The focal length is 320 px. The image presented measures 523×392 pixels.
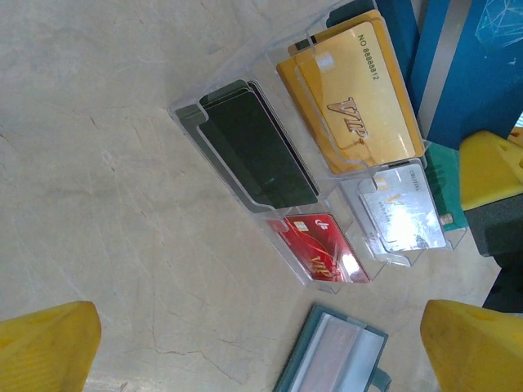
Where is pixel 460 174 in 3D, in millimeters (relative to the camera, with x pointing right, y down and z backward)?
(113, -13, -176)

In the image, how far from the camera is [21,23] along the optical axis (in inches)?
5.84

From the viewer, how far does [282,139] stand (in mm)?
184

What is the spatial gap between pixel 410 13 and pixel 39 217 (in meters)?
0.214

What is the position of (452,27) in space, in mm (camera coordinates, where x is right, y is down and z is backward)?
(94, -82, -153)

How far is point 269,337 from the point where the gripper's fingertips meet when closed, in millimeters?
204

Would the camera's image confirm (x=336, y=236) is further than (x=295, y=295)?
No

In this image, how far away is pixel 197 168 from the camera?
214mm

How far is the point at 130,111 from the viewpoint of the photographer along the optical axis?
7.19 inches

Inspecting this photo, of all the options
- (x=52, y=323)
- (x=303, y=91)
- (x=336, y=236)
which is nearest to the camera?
(x=52, y=323)

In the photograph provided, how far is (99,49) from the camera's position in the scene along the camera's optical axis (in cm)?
16.9

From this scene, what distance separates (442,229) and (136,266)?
210mm

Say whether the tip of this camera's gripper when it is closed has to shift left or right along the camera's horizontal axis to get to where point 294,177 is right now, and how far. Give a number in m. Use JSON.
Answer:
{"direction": "right", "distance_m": 0.023}

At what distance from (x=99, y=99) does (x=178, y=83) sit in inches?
1.87

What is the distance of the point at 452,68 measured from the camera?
0.542ft

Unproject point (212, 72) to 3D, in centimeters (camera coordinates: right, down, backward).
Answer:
(-2.9, -8.2, -20.9)

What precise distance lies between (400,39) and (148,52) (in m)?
0.138

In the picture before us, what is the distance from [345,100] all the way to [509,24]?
7.6cm

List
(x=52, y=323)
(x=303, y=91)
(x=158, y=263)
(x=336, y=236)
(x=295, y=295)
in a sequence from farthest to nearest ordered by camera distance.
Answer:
(x=295, y=295)
(x=336, y=236)
(x=158, y=263)
(x=303, y=91)
(x=52, y=323)

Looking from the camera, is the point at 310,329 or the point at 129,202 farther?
the point at 310,329

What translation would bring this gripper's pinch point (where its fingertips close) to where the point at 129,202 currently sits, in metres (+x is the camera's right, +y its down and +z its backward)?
(-0.077, -0.032, -0.098)

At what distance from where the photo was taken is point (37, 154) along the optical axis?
0.523 ft

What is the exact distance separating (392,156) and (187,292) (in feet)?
0.533

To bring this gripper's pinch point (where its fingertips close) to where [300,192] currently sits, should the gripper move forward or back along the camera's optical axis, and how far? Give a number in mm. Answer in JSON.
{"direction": "forward", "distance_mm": 116}

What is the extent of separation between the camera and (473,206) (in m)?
0.168

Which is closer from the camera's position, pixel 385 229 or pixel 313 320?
pixel 385 229

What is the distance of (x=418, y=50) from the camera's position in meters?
0.166
